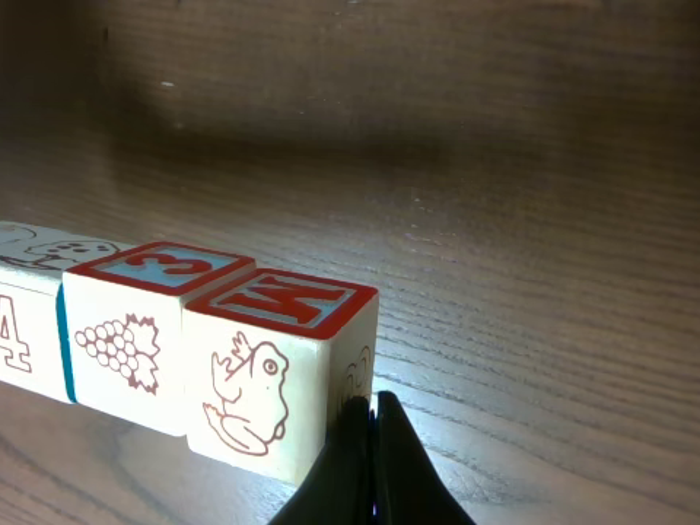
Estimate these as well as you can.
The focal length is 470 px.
Depth estimate for the point at [382, 290], please. I need it in centimeters. 18.8 cm, roughly.
Estimate depth: the point at [505, 306]. I need it in centimeters. The depth is 17.7 cm.
What's the z-distance of the point at [82, 245] from the camera? I need it in centimeters. Depth: 11.4 cm.
